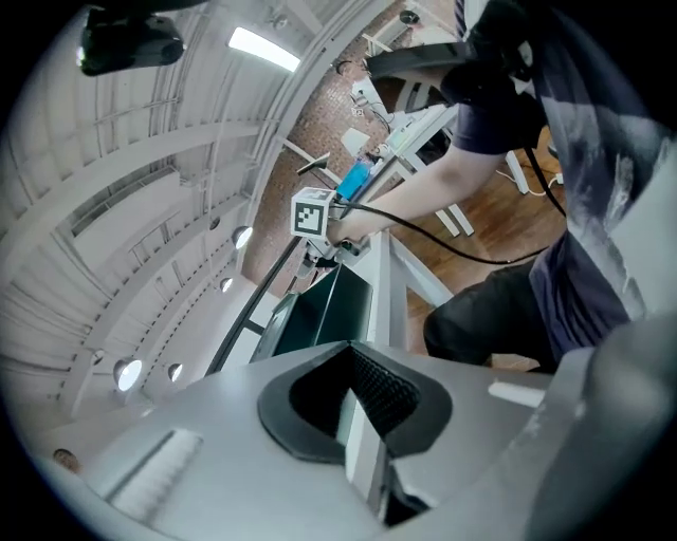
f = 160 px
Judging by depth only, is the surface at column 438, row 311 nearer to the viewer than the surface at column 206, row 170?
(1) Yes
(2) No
(1)
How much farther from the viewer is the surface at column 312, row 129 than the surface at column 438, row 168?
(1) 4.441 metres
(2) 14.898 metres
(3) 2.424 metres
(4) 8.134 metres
(3)
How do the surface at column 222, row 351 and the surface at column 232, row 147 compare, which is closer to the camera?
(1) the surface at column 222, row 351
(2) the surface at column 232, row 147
(1)
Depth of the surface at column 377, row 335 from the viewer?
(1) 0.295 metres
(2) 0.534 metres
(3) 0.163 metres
(3)
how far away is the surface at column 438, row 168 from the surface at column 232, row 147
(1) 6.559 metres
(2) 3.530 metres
(2)
